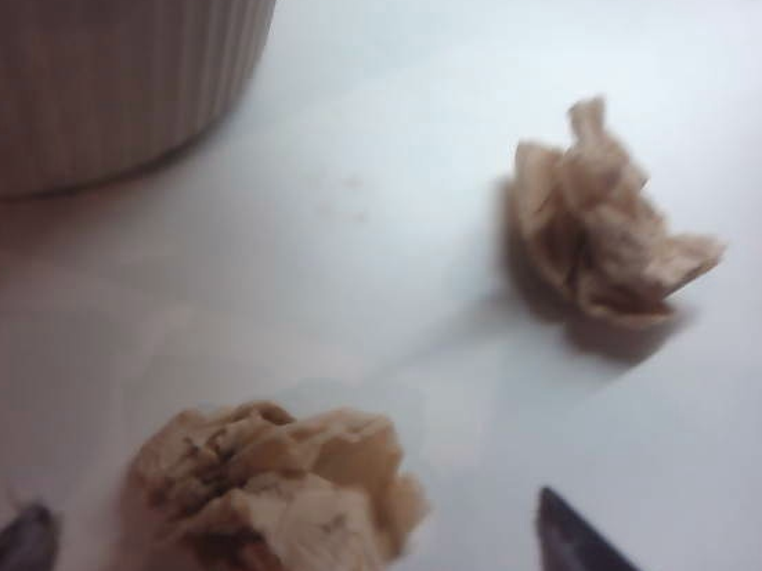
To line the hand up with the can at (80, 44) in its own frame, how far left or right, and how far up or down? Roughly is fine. 2 inches to the left, 2 inches up
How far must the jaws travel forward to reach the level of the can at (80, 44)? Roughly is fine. about 3 inches
